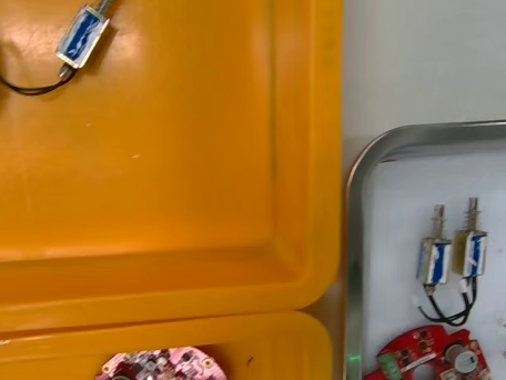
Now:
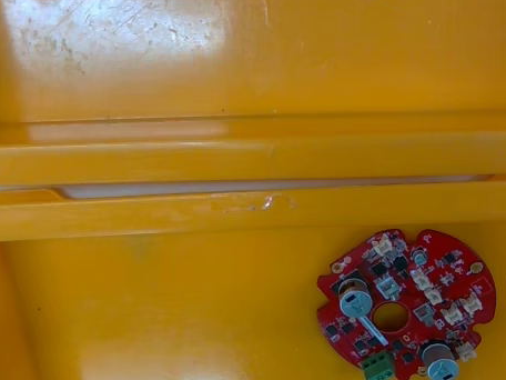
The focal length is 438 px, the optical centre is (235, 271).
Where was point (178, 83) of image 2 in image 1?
out of view
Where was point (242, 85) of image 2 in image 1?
[11, 241]
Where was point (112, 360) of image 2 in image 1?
out of view
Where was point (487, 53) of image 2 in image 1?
[189, 213]
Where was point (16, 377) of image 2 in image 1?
out of view
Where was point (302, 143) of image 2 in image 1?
[15, 309]
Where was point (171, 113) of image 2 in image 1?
out of view
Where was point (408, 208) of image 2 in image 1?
[101, 345]
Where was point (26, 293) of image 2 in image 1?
out of view
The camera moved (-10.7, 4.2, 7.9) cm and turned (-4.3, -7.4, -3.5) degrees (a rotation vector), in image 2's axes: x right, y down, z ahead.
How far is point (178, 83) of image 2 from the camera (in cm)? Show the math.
Match in image 1: out of view, so can't triangulate
Depth ≈ 20.8 cm
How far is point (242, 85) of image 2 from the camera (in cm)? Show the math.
Match in image 1: (11, 241)
Lens distortion: small
With the camera's turn undone = (11, 241) rotated by (4.3, 7.4, 3.5) degrees = (80, 199)
Disparity in x = 80 − 242 = -162 px
Pixels from centre = 80 − 235 = -155 px
Depth = (focal length × move right − pixels from centre × move ahead) / disparity = (438 × (-10.7) − (-155) × 7.9) / (-162) = (-4686.6 − (-1224.5)) / (-162) = -3462.1 / (-162) = 21.4 cm
